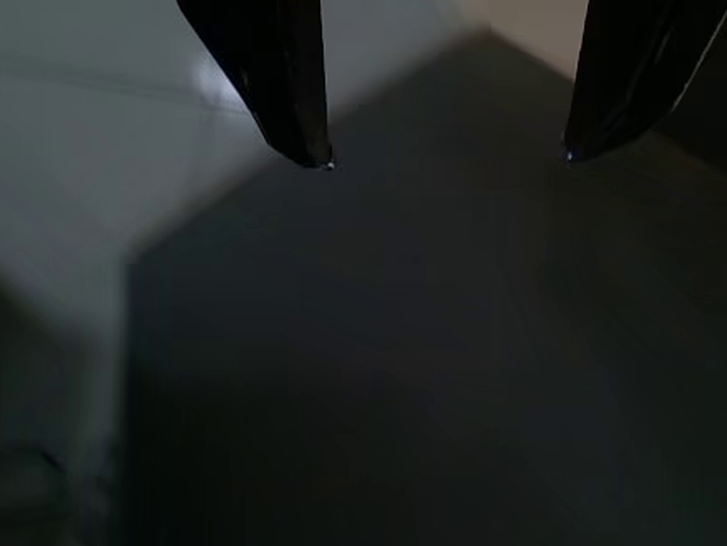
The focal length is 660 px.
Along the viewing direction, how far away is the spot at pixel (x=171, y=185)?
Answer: 81.7 cm
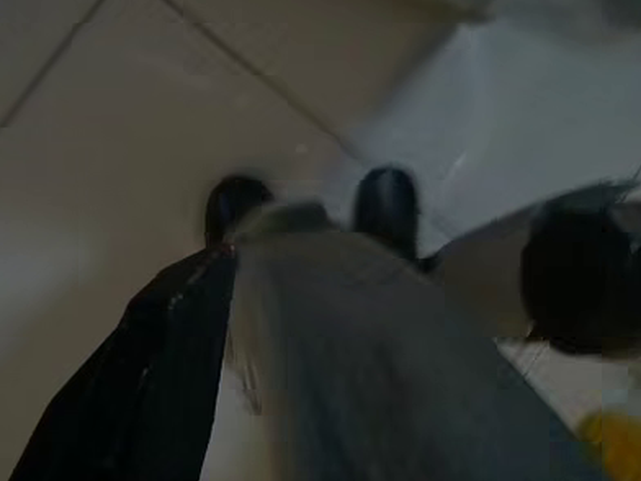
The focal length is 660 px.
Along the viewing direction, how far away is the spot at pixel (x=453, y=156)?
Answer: 67.2 cm
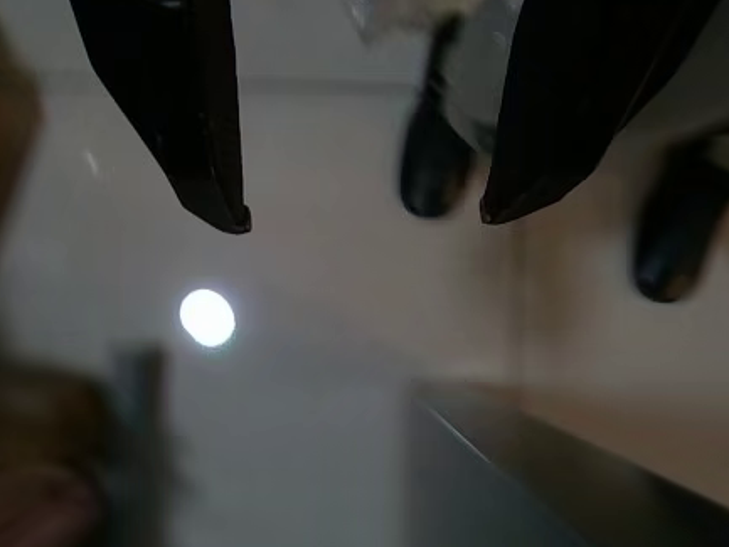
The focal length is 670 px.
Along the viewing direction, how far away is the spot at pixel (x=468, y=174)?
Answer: 63.9 cm
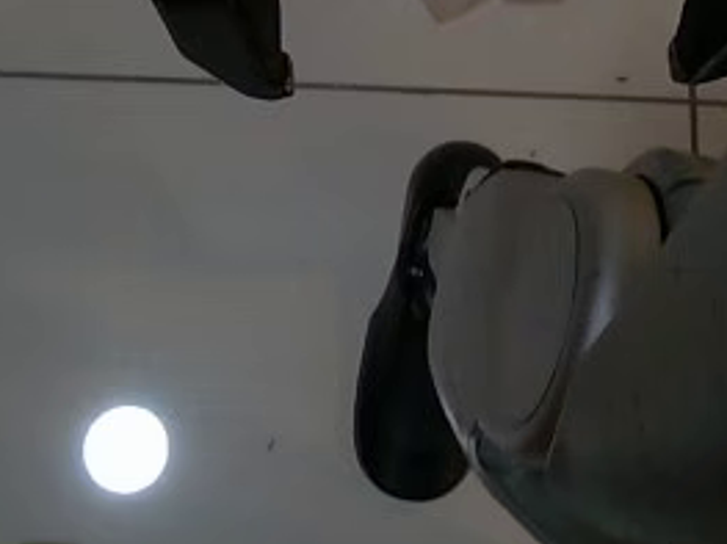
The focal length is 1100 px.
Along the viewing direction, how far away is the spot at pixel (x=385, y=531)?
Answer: 58.9 cm
